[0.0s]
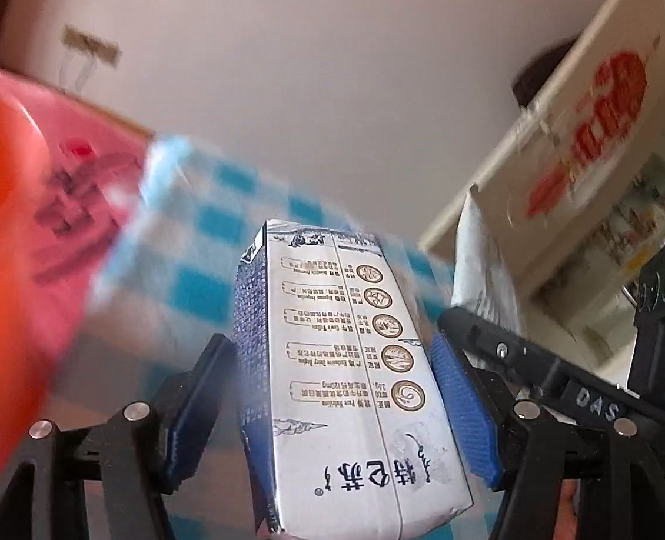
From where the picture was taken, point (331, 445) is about 0.090 meters away.
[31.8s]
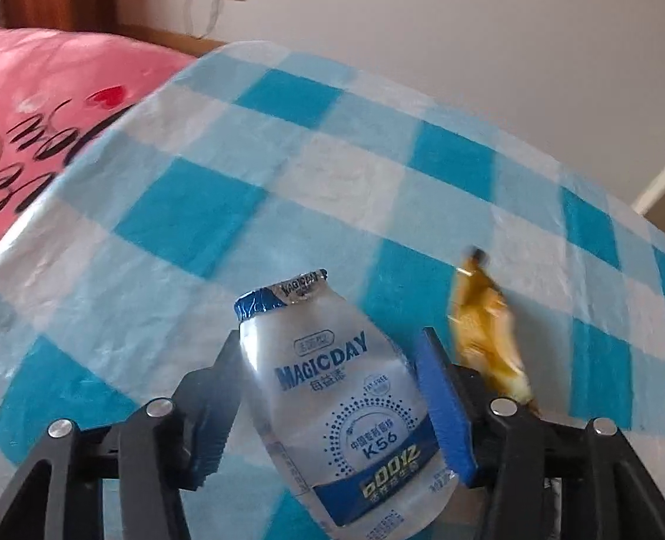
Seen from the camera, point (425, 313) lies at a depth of 0.150 meters.
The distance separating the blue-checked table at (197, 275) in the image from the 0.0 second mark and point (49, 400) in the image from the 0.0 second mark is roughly 0.184 meters.
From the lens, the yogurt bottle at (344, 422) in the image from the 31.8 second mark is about 0.100 meters away.
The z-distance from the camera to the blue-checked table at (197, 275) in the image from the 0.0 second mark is 0.323 meters.
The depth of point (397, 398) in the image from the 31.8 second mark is 0.107 meters.
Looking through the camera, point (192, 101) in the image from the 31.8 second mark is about 0.196 meters away.
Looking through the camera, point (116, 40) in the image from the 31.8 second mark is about 0.414 meters away.
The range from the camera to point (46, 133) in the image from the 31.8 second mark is 0.298 meters.
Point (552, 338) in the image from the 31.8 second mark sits 0.154 meters from the camera.
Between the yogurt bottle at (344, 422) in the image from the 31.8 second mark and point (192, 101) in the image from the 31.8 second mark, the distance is 0.200 meters.
